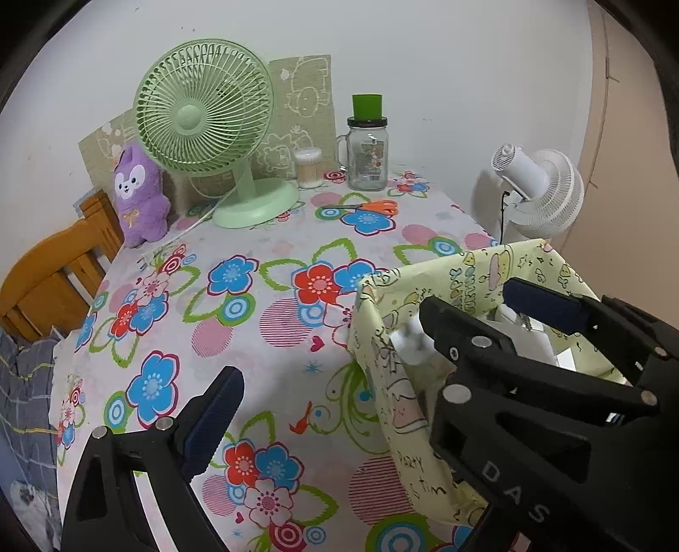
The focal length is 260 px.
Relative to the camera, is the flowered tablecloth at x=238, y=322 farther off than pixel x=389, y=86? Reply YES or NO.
NO
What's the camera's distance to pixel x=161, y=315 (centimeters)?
28.5 cm
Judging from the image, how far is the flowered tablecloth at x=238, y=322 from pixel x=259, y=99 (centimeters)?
27.8 cm
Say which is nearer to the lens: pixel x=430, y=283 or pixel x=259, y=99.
pixel x=430, y=283
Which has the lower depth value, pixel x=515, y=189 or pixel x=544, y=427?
pixel x=544, y=427
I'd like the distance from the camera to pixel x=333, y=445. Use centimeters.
18.3 cm
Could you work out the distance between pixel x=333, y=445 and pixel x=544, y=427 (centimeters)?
17.8 cm
